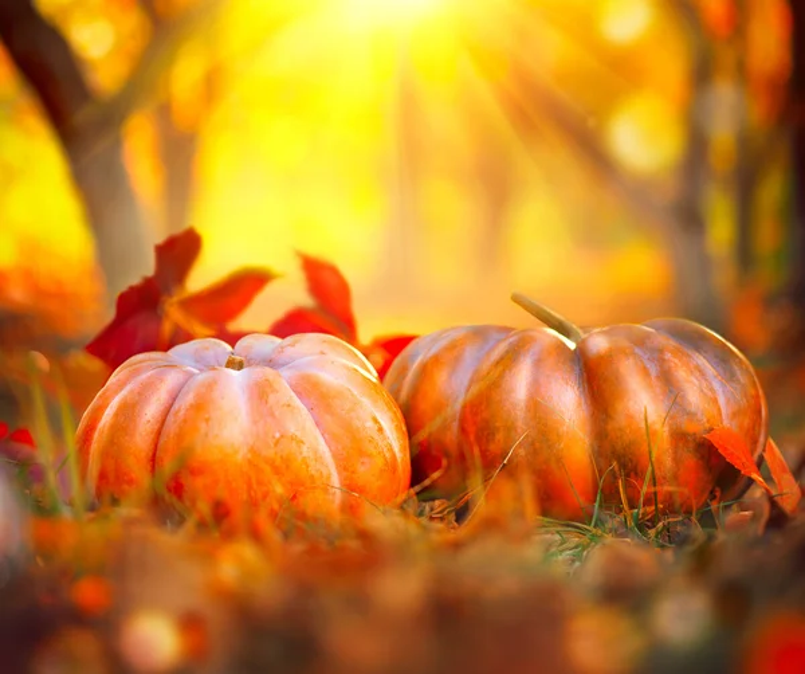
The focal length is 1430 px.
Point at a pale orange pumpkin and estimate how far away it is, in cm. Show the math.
Location: (248, 428)
Endpoints: (79, 426), (404, 431)
Size in pixels = √((404 − 79)² + (431 − 426)²) = 325 px
Actual size ≈ 19.7 cm
Distance from the camera = focal length × actual size ÷ size in pixels = 1430 × 19.7 ÷ 325 = 86.7 cm
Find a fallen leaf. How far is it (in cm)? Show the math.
Location: (172, 306)
Endpoints: (85, 349), (266, 270)
Size in pixels = √((266 − 85)² + (349 − 270)²) = 197 px
Actual size ≈ 13.9 cm
Distance from the camera = focal length × actual size ÷ size in pixels = 1430 × 13.9 ÷ 197 = 100.9 cm
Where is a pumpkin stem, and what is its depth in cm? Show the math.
Location: (549, 317)
Endpoints: (511, 294), (581, 337)
Size in pixels = √((581 − 511)² + (337 − 294)²) = 82 px
Actual size ≈ 5.7 cm
Distance from the camera = focal length × actual size ÷ size in pixels = 1430 × 5.7 ÷ 82 = 99.4 cm
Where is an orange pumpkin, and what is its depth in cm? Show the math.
Location: (577, 412)
Endpoints: (397, 402), (765, 420)
Size in pixels = √((765 − 397)² + (420 − 402)²) = 368 px
Actual size ≈ 24.4 cm
Distance from the camera = focal length × actual size ÷ size in pixels = 1430 × 24.4 ÷ 368 = 94.8 cm
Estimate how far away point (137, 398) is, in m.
0.873
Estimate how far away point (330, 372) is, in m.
0.897
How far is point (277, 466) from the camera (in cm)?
84.8
